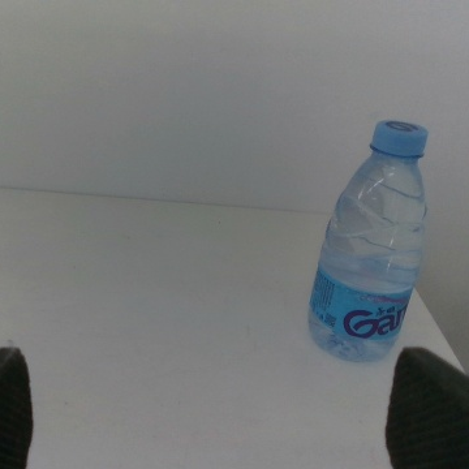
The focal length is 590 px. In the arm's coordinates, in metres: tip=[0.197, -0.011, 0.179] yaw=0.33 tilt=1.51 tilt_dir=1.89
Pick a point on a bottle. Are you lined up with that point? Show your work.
Bottle: pixel (371, 248)
Spot straight below the gripper: below the image
Gap right in the image ≈ 0.122 m
Gap up in the image ≈ 0.244 m
Image right, in the arm's axes = (cos(yaw), sin(yaw)) = (cos(0.33), sin(0.33)) = (0.946, 0.324)
Image up, in the arm's axes = (-sin(yaw), cos(yaw)) = (-0.324, 0.946)
Move = gap right × image right + gap up × image up = 0.122 × (0.946, 0.324) + 0.244 × (-0.324, 0.946) = (0.036, 0.270) m
Goal = tip + move = (0.197, -0.011) + (0.036, 0.270) = (0.233, 0.259) m
Length of the move = √(0.036² + 0.270²) = 0.272 m
Lined up (within 0.02 m)? 0.272 ≥ 0.02, so no
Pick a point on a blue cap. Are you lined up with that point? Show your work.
Blue cap: pixel (397, 141)
Spot straight below the gripper: below the image
Gap right in the image ≈ 0.122 m
Gap up in the image ≈ 0.242 m
Image right, in the arm's axes = (cos(yaw), sin(yaw)) = (cos(0.33), sin(0.33)) = (0.946, 0.324)
Image up, in the arm's axes = (-sin(yaw), cos(yaw)) = (-0.324, 0.946)
Move = gap right × image right + gap up × image up = 0.122 × (0.946, 0.324) + 0.242 × (-0.324, 0.946) = (0.037, 0.268) m
Goal = tip + move = (0.197, -0.011) + (0.037, 0.268) = (0.234, 0.257) m
Length of the move = √(0.037² + 0.268²) = 0.271 m
Lined up (within 0.02 m)? 0.271 ≥ 0.02, so no
